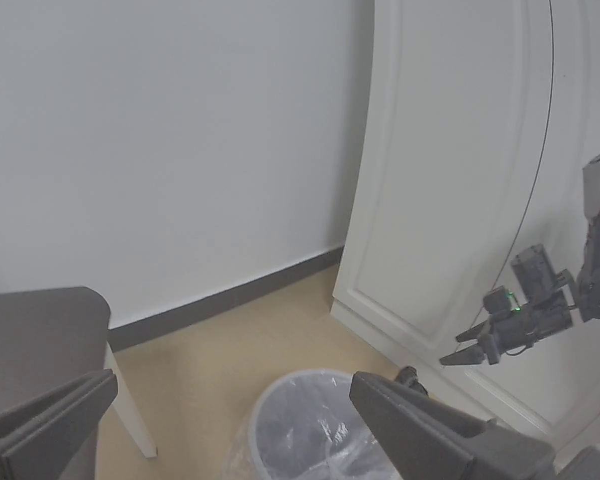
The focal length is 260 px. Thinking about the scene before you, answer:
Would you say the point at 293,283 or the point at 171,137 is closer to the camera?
the point at 171,137

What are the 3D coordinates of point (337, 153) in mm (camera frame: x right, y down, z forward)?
(142, -306, 925)

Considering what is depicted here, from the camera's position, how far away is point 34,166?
0.314m

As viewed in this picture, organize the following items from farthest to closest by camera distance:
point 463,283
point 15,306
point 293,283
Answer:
point 293,283, point 463,283, point 15,306

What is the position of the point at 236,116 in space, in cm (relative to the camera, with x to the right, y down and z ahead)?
(-14.5, -31.0, 59.8)

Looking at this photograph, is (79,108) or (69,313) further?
(79,108)

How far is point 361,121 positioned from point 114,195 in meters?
0.869

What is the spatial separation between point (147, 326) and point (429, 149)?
0.851 m

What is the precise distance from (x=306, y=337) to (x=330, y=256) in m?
0.436

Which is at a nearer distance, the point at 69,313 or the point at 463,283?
the point at 69,313

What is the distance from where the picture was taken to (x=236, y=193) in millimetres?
688

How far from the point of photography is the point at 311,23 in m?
0.634

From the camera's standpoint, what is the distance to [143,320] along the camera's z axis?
0.614m

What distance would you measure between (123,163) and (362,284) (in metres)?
0.698

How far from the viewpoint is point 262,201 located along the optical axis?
30.09 inches

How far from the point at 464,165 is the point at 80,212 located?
80.9 centimetres

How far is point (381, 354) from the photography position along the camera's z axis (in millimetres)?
780

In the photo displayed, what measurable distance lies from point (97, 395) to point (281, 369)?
68.1 centimetres

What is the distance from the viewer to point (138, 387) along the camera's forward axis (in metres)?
0.513

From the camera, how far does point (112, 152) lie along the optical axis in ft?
1.384

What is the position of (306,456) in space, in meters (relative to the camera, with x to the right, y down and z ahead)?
(0.030, 0.350, 0.353)

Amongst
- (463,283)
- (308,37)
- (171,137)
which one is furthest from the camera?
(308,37)

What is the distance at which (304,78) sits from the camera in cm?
69.6
